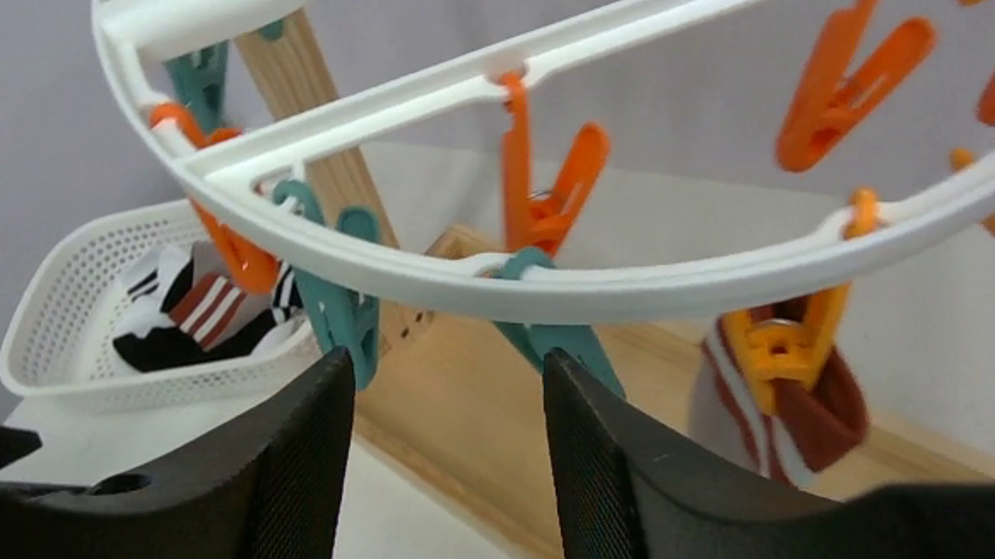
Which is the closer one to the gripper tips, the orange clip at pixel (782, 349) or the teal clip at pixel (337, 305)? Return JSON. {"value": "teal clip"}
